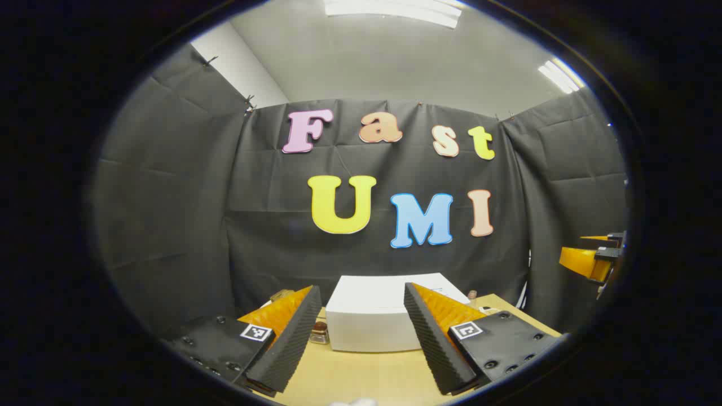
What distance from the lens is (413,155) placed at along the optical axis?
961 millimetres

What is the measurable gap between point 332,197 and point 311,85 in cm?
221.2

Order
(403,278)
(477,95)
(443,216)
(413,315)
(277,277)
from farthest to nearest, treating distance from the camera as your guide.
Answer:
(477,95)
(443,216)
(277,277)
(403,278)
(413,315)

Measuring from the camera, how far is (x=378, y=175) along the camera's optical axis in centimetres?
94.1

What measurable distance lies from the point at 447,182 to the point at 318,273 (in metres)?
0.896

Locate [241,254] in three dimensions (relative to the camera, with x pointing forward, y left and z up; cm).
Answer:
(78.5, 64.5, -29.5)

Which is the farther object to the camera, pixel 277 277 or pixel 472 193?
pixel 472 193

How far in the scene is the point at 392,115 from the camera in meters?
0.990

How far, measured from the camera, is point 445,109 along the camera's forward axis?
3.344 feet

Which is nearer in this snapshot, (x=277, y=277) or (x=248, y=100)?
(x=277, y=277)

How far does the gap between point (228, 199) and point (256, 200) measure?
7.10 inches

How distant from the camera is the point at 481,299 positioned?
0.711 metres

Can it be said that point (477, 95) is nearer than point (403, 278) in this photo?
No

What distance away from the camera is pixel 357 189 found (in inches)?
35.94

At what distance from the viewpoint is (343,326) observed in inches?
16.82

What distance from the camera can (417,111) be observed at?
101.0 centimetres

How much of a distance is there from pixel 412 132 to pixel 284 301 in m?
1.116

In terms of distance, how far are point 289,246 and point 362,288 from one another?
0.453 m

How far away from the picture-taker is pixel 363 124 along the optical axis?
38.49 inches

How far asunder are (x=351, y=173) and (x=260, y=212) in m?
0.535

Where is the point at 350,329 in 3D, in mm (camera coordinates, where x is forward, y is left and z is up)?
(426, 32, -421)

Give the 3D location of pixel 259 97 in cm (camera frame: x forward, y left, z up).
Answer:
(151.5, 121.0, 147.1)

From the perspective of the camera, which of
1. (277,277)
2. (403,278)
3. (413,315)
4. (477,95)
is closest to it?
(413,315)
